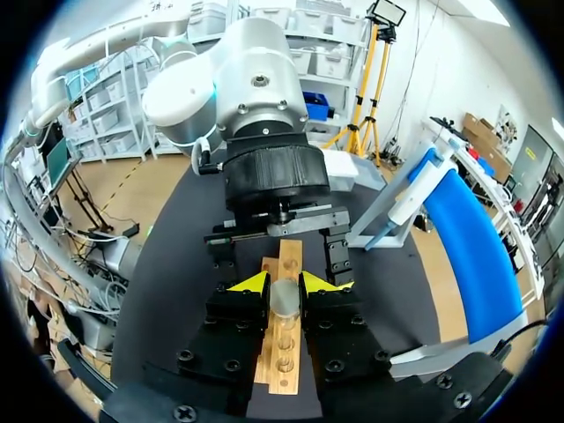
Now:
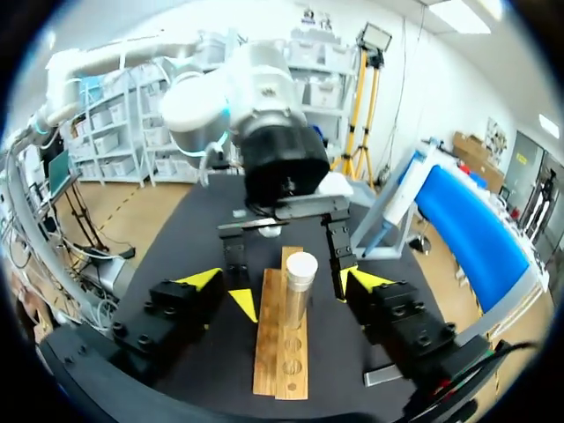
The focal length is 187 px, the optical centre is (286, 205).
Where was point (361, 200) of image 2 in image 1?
[367, 182]
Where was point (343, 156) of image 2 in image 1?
[349, 126]
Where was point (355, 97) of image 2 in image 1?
[364, 68]
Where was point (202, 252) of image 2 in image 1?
[201, 238]
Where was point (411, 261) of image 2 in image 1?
[412, 250]
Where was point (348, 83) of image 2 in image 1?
[357, 54]
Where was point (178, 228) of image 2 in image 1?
[177, 212]
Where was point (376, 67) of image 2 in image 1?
[387, 41]
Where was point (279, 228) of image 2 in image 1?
hidden
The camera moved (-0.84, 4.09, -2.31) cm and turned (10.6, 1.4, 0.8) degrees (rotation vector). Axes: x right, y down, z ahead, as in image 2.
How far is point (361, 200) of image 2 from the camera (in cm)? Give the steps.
Match in image 1: (367, 182)
Lens distortion: too large to triangulate
Depth by eye ≈ 55.1 cm
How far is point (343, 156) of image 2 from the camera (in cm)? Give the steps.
Match in image 1: (349, 126)
Lens distortion: too large to triangulate
Depth by eye ≈ 167.8 cm
